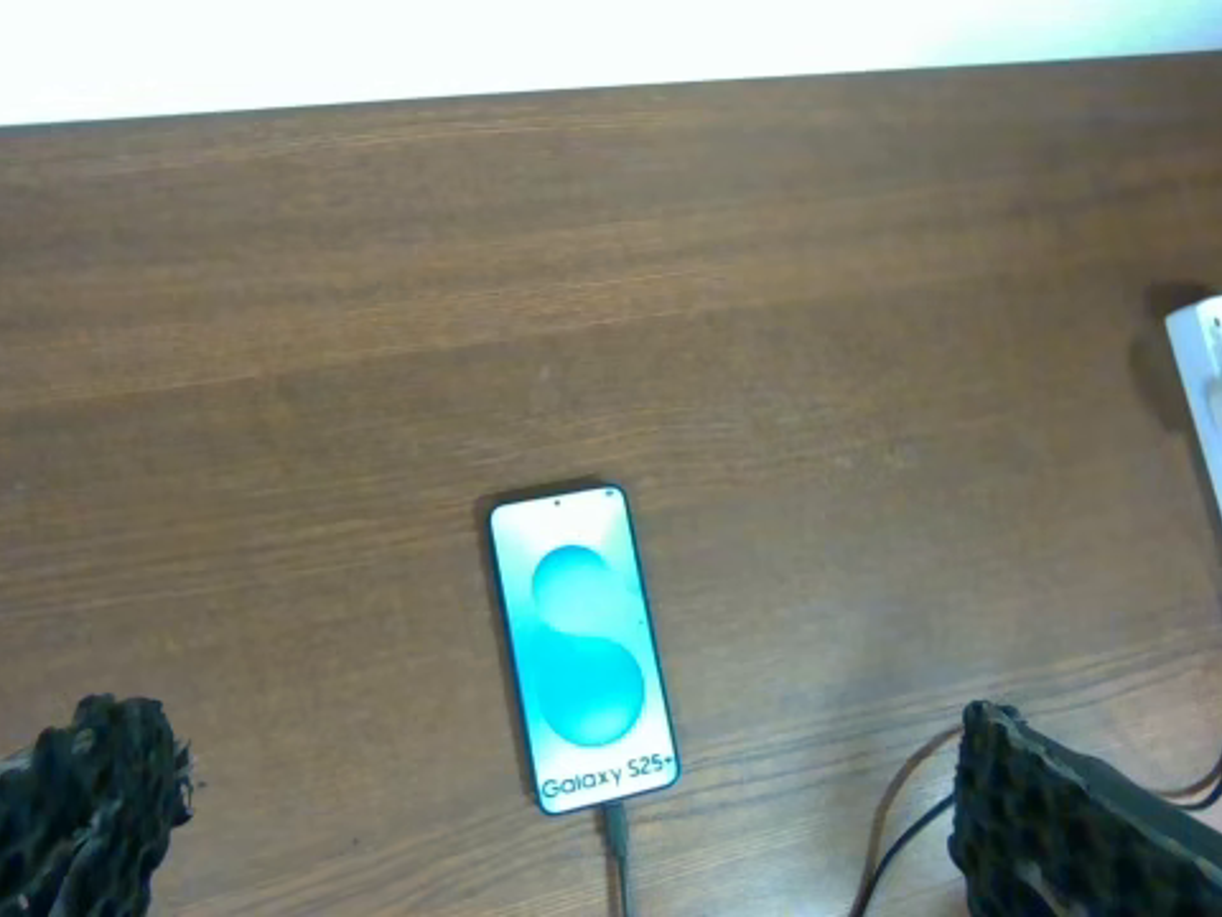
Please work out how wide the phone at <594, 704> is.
7.4cm
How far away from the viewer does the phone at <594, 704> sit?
42.0cm
